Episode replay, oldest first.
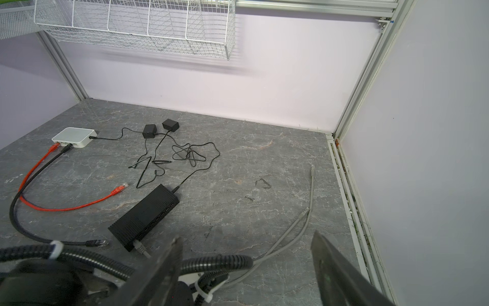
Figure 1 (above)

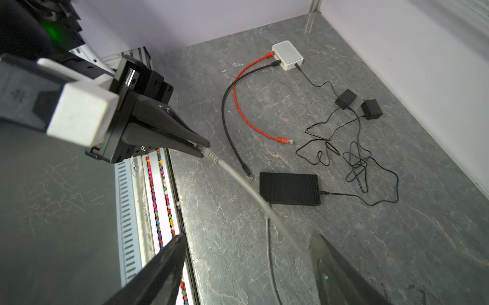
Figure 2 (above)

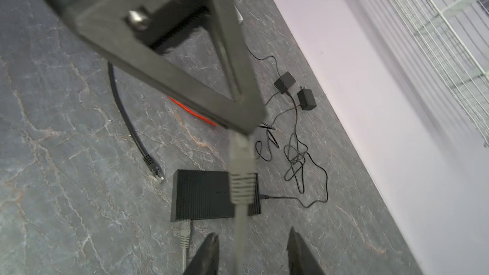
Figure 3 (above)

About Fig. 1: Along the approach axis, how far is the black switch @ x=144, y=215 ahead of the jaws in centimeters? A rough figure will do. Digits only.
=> 24
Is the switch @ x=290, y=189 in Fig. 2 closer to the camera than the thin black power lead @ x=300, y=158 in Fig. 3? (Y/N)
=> Y.
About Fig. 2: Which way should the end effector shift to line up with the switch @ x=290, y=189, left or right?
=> right
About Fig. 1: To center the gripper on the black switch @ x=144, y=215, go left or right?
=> left
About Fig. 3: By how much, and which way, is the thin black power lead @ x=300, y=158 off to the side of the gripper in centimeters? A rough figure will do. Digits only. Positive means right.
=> +11
